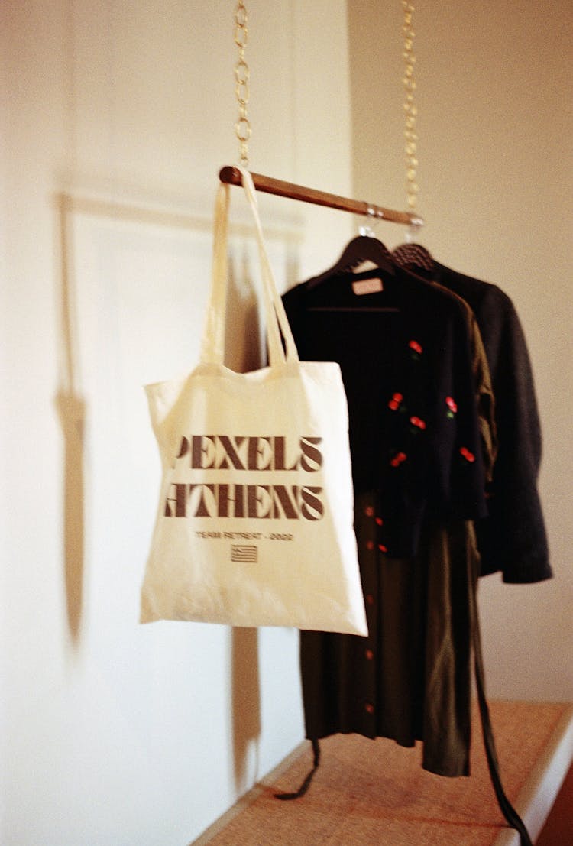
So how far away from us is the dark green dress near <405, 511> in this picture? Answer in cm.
233.8
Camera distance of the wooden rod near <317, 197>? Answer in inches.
89.4
